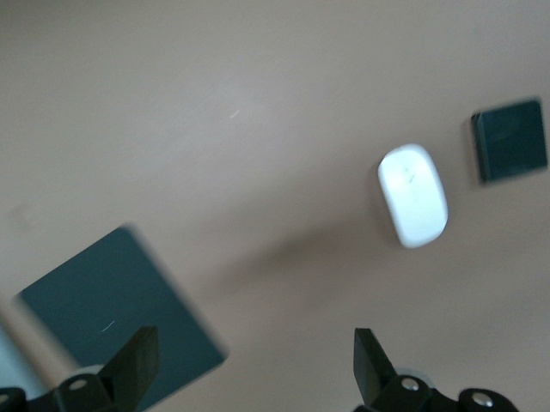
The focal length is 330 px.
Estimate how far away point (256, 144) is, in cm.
37.2
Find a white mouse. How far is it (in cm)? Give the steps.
Location: (407, 173)
Edge pixels: (399, 148), (430, 241)
Size in pixels = √((430 - 399)² + (241 - 148)²) = 98 px
Actual size ≈ 11.8 cm
Distance from the camera = focal length · actual size / size in pixels = 330 · 11.8 / 98 = 39.7 cm
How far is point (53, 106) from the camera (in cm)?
35.5
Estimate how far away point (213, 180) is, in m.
0.38
